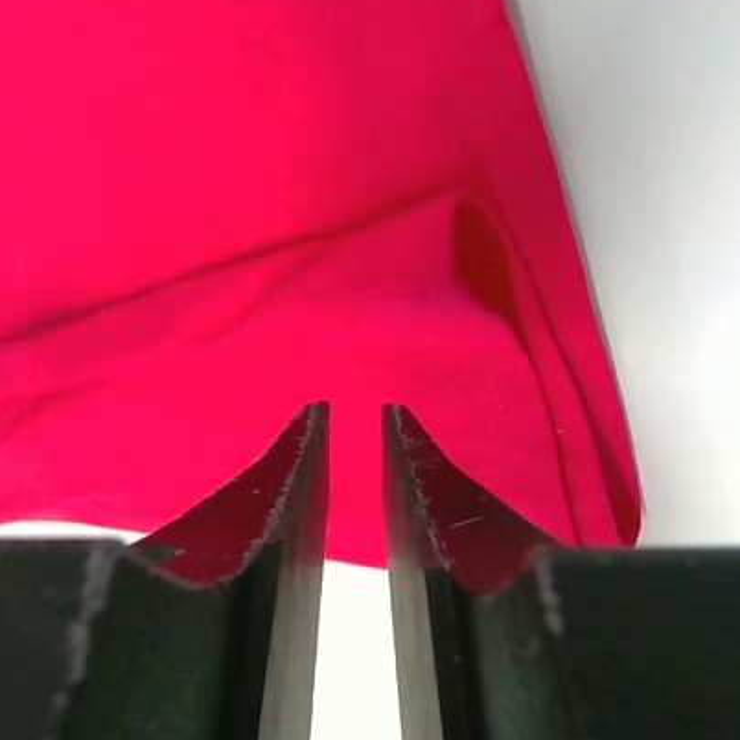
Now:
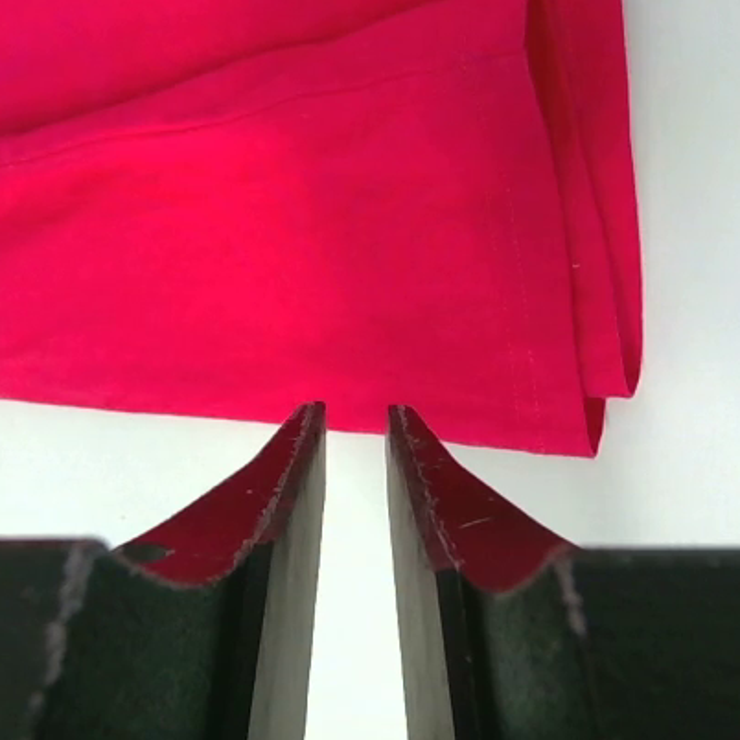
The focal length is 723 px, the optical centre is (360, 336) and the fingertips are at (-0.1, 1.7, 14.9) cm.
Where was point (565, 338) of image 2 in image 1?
[557, 495]
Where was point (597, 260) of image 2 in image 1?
[578, 426]
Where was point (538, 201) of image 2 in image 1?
[514, 373]
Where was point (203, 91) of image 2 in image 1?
[216, 284]
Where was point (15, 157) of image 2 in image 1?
[71, 337]
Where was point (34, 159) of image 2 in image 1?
[84, 338]
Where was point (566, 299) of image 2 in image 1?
[553, 459]
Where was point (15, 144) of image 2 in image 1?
[72, 327]
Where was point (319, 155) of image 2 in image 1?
[319, 331]
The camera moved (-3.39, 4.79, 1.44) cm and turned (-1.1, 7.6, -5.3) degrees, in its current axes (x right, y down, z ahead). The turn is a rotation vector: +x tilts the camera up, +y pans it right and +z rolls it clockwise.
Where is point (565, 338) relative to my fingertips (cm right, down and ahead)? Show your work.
Same point in image 1: (557, 495)
Lens distortion: small
Without the rotation = (557, 495) rotated by (1.1, -7.6, 5.3) degrees = (442, 489)
Disparity in y = 489 - 338 = 151 px
Pixels from centre = 489 - 336 = 153 px
Depth = (focal length * move down - pixels from centre * move ahead) / disparity = (723 * 4.79 - 153 * 1.44) / 151 = (3463.17 - 220.32) / 151 = 3242.85 / 151 = 21.5 cm
Right of the camera = (x - centre x) * depth / focal length = (565 - 360) * 21.5 / 723 = 6.1 cm
Down from the camera = (y - centre y) * depth / focal length = (338 - 336) * 21.5 / 723 = 0.1 cm
From the fingertips = (right, down, depth) - fingertips = (6.1, 0.1, 21.5) - (-0.1, 1.7, 14.9) = (6.2, -1.6, 6.6) cm
If I closed now, would that point be between the fingertips? no
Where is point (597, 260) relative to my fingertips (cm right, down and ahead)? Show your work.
Same point in image 1: (578, 426)
Lens distortion: small
Without the rotation = (578, 426) rotated by (1.1, -7.6, 5.3) degrees = (468, 424)
Disparity in y = 424 - 260 = 164 px
Pixels from centre = 424 - 336 = 88 px
Depth = (focal length * move down - pixels from centre * move ahead) / disparity = (723 * 4.79 - 88 * 1.44) / 164 = (3463.17 - 126.72) / 164 = 3336.45 / 164 = 20.3 cm
Right of the camera = (x - centre x) * depth / focal length = (597 - 360) * 20.3 / 723 = 6.7 cm
Down from the camera = (y - centre y) * depth / focal length = (260 - 336) * 20.3 / 723 = -2.1 cm
From the fingertips = (right, down, depth) - fingertips = (6.7, -2.1, 20.3) - (-0.1, 1.7, 14.9) = (6.8, -3.8, 5.4) cm
If I closed now, would that point be between the fingertips? no
